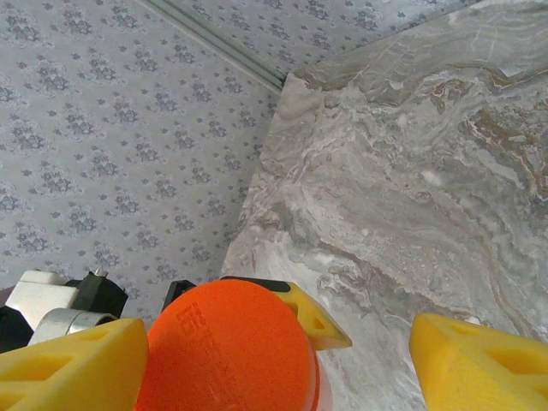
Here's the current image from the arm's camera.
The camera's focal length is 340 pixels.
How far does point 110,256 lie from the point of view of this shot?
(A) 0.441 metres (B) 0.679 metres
(B)
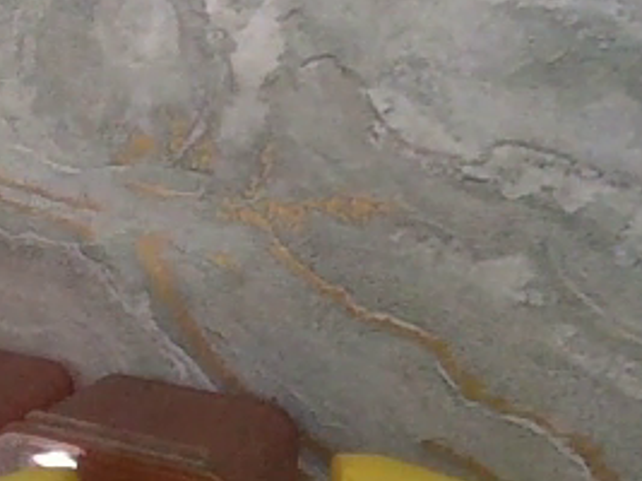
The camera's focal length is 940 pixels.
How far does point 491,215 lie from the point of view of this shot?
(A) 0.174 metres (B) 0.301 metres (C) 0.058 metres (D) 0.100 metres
(D)
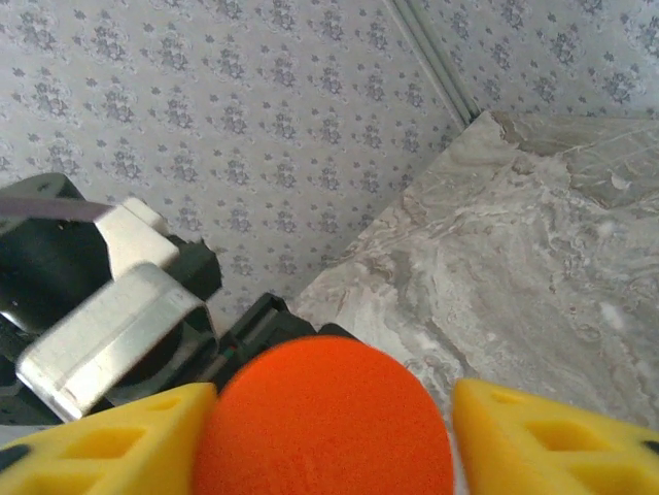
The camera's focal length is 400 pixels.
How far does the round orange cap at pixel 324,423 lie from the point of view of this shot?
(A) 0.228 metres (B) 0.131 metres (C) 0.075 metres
(C)
